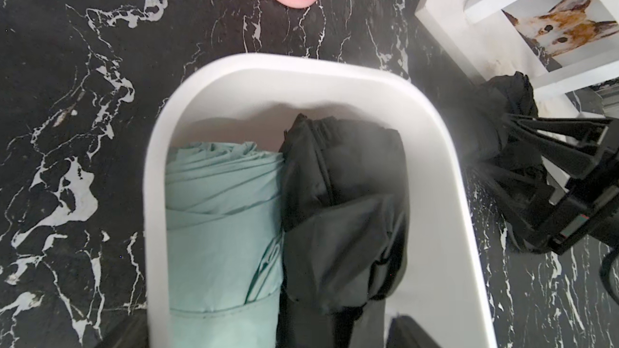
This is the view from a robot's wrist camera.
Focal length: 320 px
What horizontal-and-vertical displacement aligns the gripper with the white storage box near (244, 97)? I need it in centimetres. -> 1.2 cm left, 4.3 cm up
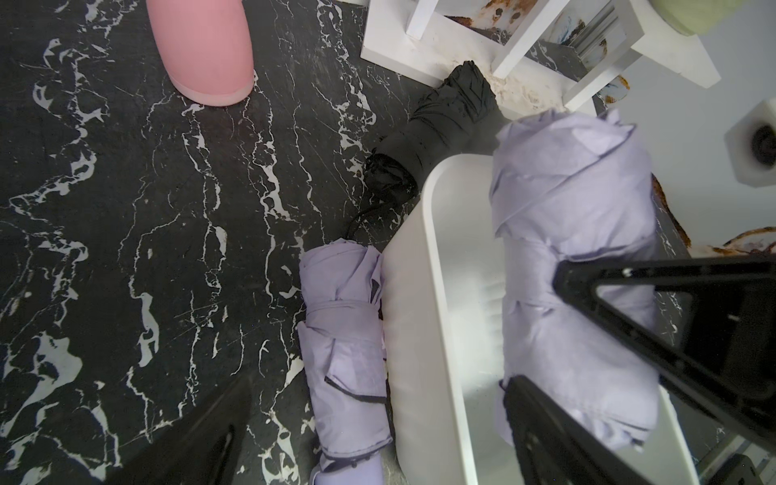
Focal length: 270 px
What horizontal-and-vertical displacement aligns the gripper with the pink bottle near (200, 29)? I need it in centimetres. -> 14.8 cm left, 13.0 cm up
